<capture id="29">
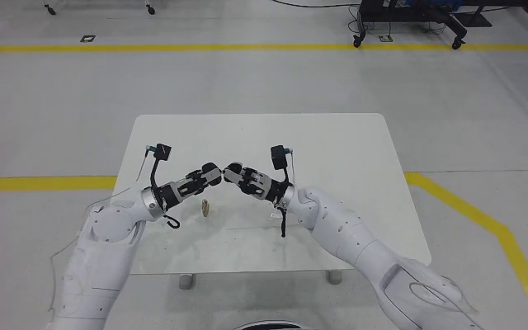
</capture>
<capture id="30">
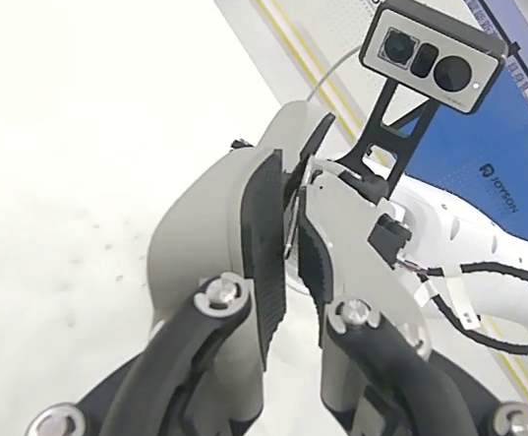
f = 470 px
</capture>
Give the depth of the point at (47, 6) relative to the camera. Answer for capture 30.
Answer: 419 mm
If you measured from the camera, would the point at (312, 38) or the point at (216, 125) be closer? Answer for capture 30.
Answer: The point at (216, 125)
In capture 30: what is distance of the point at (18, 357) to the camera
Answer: 278 mm
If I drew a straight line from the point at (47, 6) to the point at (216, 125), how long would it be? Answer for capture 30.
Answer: 212 mm
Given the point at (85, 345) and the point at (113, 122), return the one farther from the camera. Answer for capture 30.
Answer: The point at (113, 122)
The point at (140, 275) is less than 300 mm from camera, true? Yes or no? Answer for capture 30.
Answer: No
